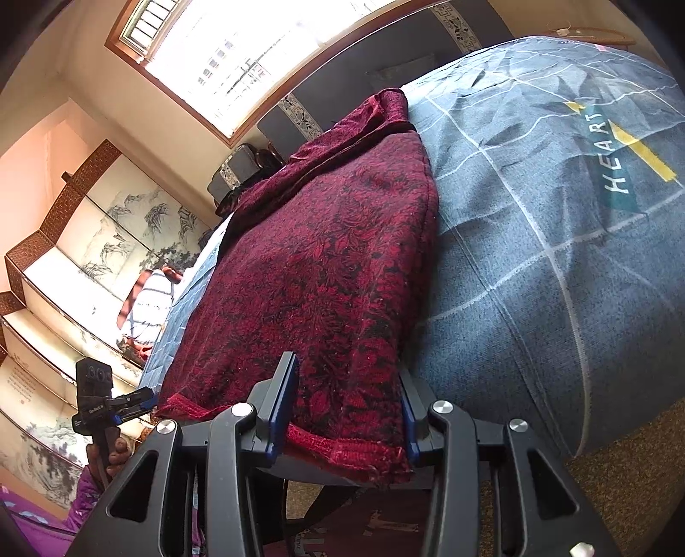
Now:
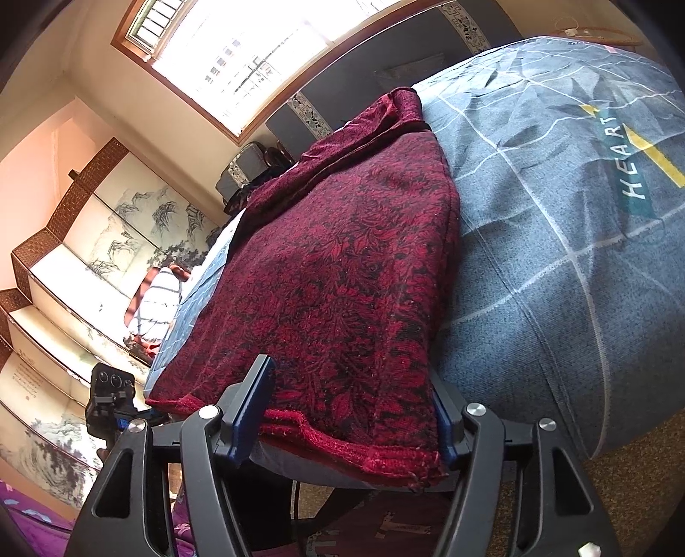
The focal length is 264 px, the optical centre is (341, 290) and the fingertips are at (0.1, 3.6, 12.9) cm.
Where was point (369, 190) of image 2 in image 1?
[352, 191]
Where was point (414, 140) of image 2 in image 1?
[398, 141]
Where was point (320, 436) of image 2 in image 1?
[299, 432]
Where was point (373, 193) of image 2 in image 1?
[355, 193]
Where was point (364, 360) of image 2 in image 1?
[341, 358]
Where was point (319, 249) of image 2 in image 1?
[302, 249]
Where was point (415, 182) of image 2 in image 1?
[395, 182]
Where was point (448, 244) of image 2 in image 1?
[423, 242]
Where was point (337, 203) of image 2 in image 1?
[321, 204]
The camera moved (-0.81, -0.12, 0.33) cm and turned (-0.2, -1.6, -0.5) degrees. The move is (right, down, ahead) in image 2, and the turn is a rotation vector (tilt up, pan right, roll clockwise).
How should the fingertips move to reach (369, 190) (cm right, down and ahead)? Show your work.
Same point in image 1: (352, 191)
Lens distortion: small
Corrected for the turn = (352, 191) rotated by (0.2, 1.6, 0.5) degrees = (360, 190)
Shift in x = 360 − 369 = -9 px, too small to triangulate
Depth by eye ≈ 22.1 cm
Right of the camera ≈ 2.5 cm
Down from the camera ≈ -8.9 cm
From the fingertips = (right, down, depth) − fingertips = (2.5, -8.9, 22.1) − (0.1, 3.6, 12.9) = (2.4, -12.5, 9.2) cm
Is that point where the fingertips would close? no
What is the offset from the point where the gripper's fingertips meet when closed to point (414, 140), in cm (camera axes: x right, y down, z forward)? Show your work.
Same point in image 1: (398, 141)
Lens distortion: too large to triangulate
Depth by eye ≈ 23.1 cm
Right of the camera ≈ 7.5 cm
Down from the camera ≈ -15.4 cm
From the fingertips = (right, down, depth) − fingertips = (7.5, -15.4, 23.1) − (0.1, 3.6, 12.9) = (7.4, -19.0, 10.2) cm
Is that point where the fingertips would close? no
